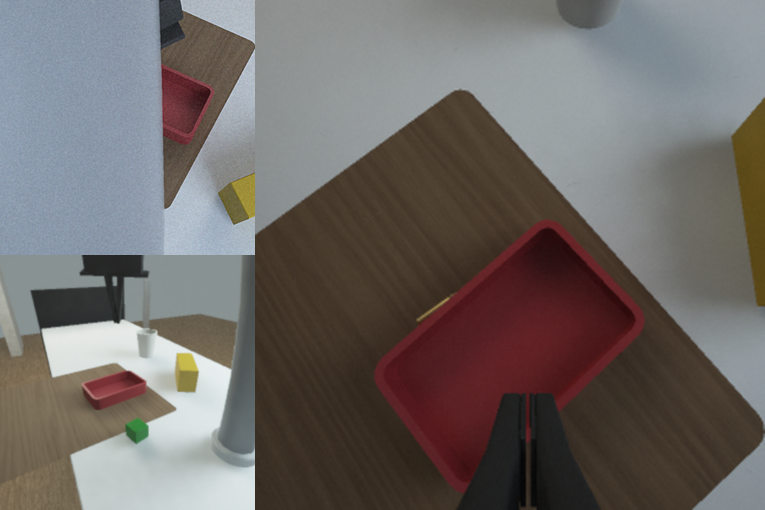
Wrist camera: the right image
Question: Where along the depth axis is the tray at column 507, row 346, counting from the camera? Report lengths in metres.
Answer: 0.335 m.

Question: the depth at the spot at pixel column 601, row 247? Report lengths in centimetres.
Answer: 34.6 cm.

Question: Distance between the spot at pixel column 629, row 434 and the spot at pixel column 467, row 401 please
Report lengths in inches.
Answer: 4.6 in.

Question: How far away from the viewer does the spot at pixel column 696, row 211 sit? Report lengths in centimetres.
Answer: 34.4 cm.

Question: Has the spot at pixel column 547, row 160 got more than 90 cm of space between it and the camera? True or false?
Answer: False.

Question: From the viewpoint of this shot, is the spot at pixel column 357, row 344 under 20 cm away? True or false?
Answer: False.

